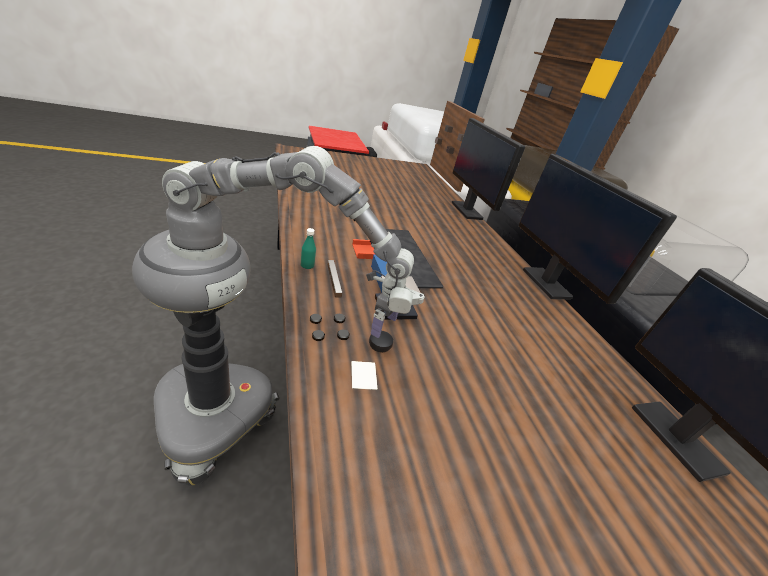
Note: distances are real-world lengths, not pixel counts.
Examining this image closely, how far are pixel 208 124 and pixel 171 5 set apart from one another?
146.3cm

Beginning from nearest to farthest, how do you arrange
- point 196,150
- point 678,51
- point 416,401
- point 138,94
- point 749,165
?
point 416,401, point 749,165, point 678,51, point 196,150, point 138,94

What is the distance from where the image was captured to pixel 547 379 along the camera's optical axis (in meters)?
1.188

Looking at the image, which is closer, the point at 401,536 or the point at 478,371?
the point at 401,536

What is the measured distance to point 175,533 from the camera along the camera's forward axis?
1.351m

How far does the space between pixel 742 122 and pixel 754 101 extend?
15.8cm

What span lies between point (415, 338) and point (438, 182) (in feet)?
5.901

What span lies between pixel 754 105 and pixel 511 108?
3389 millimetres

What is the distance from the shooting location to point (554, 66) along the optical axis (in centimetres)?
406.5

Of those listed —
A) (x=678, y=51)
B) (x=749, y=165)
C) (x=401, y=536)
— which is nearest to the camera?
(x=401, y=536)

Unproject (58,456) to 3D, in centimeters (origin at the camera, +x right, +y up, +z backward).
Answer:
(-134.3, -69.5, -148.1)

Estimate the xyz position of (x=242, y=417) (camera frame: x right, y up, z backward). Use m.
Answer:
(-0.592, -0.542, -1.502)

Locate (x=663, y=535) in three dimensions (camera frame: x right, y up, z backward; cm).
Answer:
(65.1, -57.6, -83.6)

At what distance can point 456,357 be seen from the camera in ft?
3.894

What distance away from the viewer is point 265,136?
5.727 m

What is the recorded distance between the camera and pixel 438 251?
5.851 ft

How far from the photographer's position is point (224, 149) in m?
4.861

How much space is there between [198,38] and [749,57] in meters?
6.135

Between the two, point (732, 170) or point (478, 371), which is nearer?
point (478, 371)

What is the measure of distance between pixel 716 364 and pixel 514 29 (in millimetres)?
6646

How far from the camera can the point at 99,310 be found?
2154 mm

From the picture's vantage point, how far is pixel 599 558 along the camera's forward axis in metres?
0.767

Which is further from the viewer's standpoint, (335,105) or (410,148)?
(335,105)
